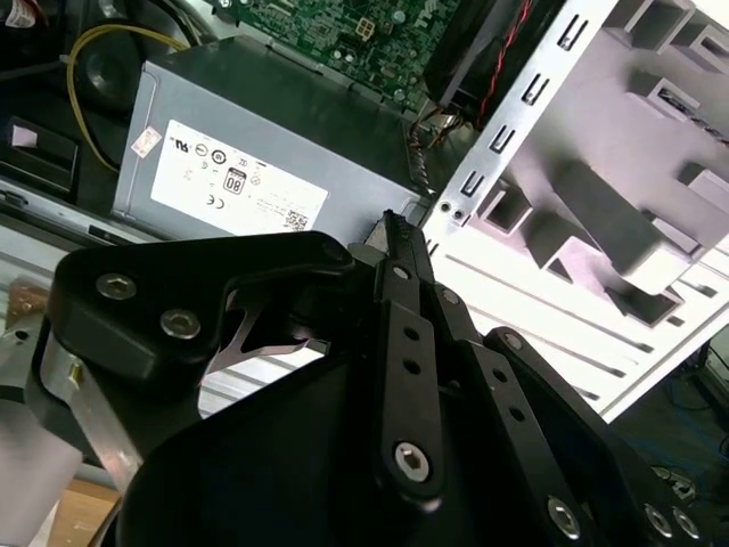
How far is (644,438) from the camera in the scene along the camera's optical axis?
1.70m

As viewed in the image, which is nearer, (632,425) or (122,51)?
(122,51)

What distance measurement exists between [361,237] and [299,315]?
0.402ft

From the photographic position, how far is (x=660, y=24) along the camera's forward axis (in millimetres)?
279

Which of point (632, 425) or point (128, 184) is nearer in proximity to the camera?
point (128, 184)

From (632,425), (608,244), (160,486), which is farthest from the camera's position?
(632,425)

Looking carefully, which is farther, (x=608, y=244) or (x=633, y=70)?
(x=633, y=70)

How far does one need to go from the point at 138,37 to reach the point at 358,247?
29.0 cm

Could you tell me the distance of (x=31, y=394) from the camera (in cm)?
8.4

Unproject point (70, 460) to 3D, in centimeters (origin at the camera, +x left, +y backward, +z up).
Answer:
(26.2, -39.8, -17.0)

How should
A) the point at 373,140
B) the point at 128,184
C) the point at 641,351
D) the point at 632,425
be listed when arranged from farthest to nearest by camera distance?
the point at 632,425
the point at 641,351
the point at 373,140
the point at 128,184

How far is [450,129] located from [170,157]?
0.15m

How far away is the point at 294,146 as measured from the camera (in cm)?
20.4

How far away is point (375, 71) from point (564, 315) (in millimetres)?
292

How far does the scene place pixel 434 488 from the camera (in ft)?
0.20

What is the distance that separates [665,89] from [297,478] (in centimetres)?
35.3

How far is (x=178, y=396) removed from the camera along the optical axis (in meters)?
0.07

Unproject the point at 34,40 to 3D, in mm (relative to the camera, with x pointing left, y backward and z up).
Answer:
(206, -280, 145)

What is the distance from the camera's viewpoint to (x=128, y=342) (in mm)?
68

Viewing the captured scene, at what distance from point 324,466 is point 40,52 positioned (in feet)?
1.16

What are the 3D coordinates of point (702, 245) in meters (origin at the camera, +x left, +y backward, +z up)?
(-0.287, -0.378, 0.021)

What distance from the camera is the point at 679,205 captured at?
1.210 feet

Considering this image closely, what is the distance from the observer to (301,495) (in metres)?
0.06
